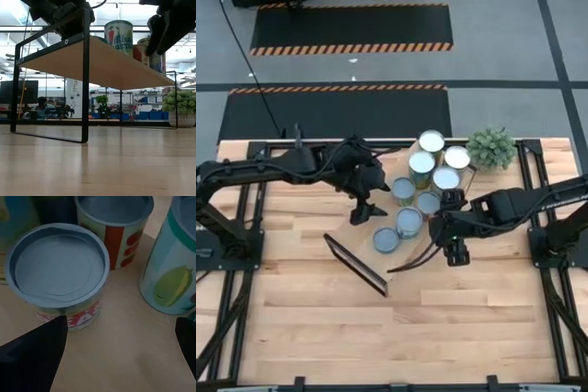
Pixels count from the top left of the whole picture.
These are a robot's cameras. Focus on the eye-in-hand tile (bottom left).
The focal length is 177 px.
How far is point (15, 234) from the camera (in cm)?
12.1
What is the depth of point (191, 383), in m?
0.14
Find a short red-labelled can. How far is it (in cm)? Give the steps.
Position in the image: (58, 272)
Opposite edges: (6, 263), (104, 284)
Size in the image = sqrt((104 - 6)^2 + (284 - 263)^2) = 100 px
Actual size: about 6.0 cm
Distance = focal length * actual size / size in the image = 177 * 6.0 / 100 = 10.6 cm
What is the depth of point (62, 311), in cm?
10.3
